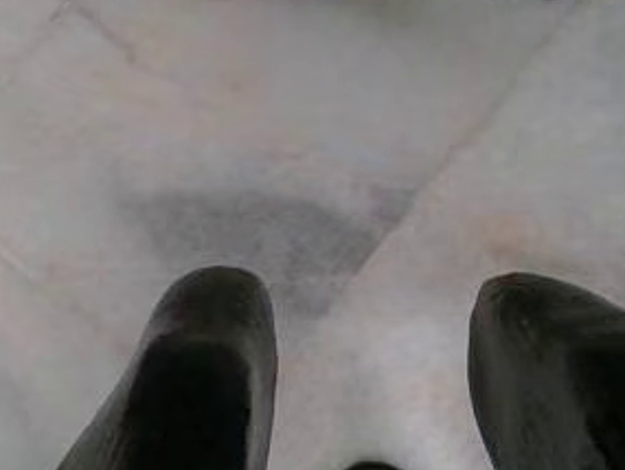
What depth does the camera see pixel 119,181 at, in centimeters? About 68.7 cm from the camera.
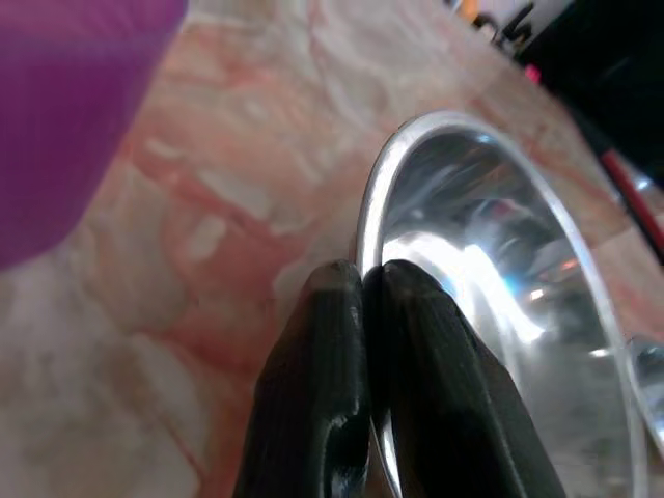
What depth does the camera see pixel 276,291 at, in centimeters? About 16.6 cm from the camera.
